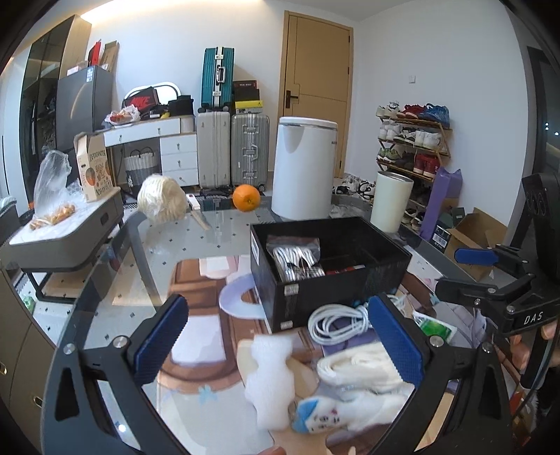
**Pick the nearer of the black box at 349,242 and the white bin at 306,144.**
black box

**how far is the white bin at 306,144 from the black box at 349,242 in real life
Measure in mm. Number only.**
212

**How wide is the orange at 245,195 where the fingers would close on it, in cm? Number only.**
6.2

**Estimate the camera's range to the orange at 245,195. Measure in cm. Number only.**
46.4

